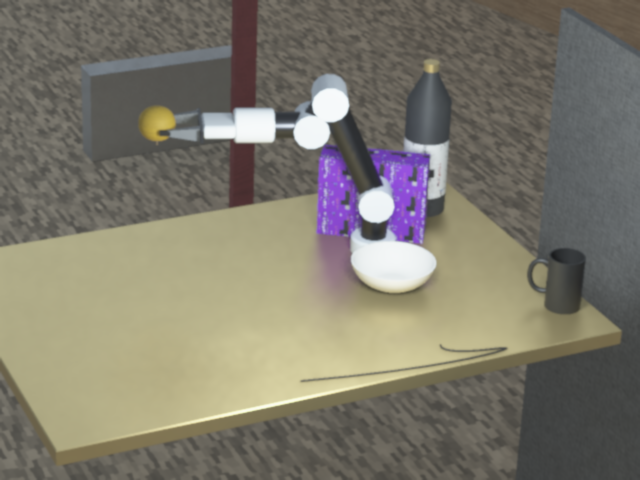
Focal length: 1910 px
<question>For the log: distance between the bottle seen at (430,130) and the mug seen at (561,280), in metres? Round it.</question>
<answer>0.5 m.</answer>
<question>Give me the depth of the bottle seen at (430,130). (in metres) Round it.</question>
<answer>3.7 m.</answer>
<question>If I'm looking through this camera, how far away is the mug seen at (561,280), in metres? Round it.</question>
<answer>3.4 m.</answer>
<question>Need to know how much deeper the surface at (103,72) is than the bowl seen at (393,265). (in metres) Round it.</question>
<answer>2.3 m.</answer>
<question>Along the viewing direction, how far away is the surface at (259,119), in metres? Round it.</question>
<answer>3.5 m.</answer>
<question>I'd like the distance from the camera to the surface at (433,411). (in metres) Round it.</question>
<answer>4.7 m.</answer>
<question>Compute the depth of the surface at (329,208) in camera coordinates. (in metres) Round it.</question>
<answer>3.7 m.</answer>
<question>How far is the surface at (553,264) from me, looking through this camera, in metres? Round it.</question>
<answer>3.4 m.</answer>
